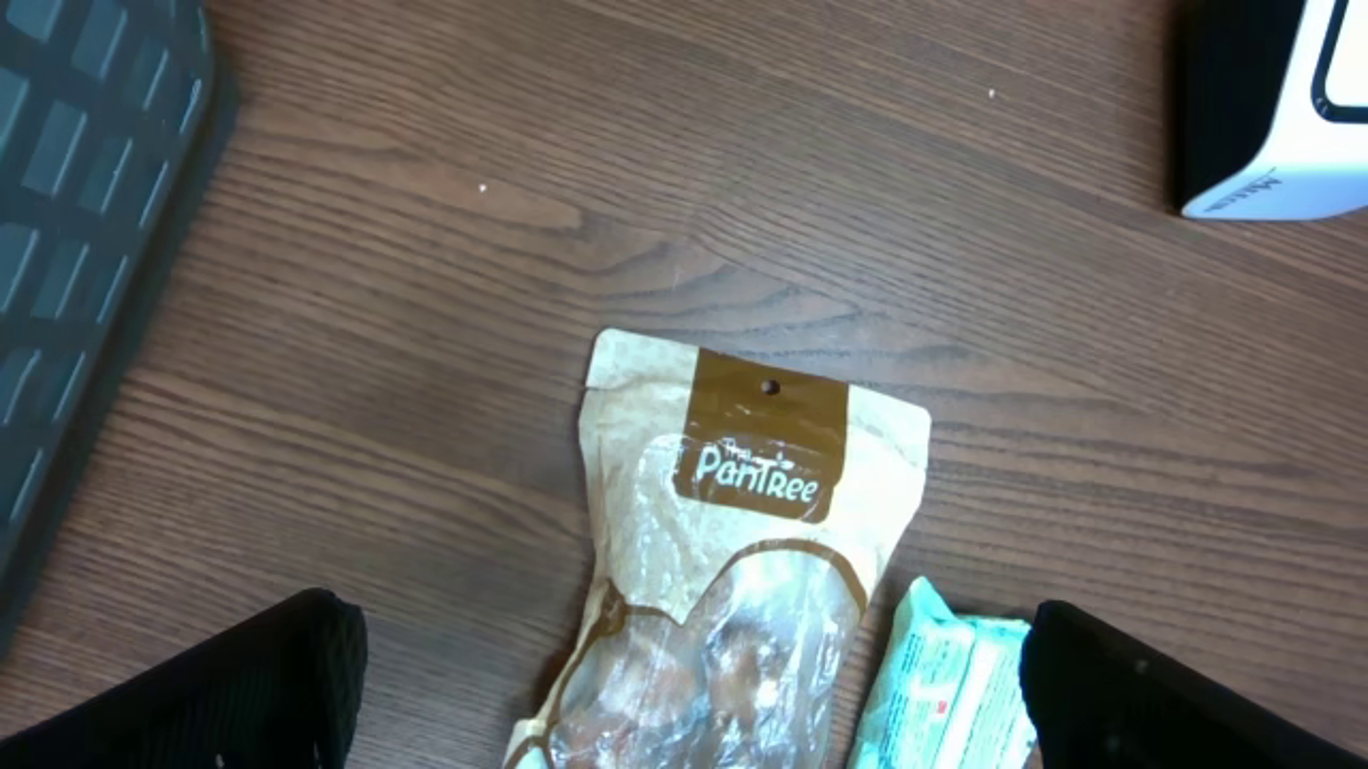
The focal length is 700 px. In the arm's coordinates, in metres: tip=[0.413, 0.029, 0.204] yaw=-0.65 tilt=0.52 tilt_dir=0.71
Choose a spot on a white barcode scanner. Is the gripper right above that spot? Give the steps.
White barcode scanner: pixel (1275, 52)
Spot straight below the gripper: (628, 493)
Error right in the image ≈ 0.256 m
Error up in the image ≈ 0.179 m
Image right, in the arm's axes = (cos(yaw), sin(yaw)) = (cos(-0.65), sin(-0.65)) = (0.796, -0.605)
Image up, in the arm's axes = (-sin(yaw), cos(yaw)) = (0.605, 0.796)
Move = error right × image right + error up × image up = 0.256 × (0.796, -0.605) + 0.179 × (0.605, 0.796) = (0.312, -0.012) m
Target = tip + move = (0.413, 0.029) + (0.312, -0.012) = (0.725, 0.017) m
Distance to move = √(0.312² + (-0.012)²) = 0.312 m
Lined up (within 0.02 m)? 0.312 ≥ 0.02, so no
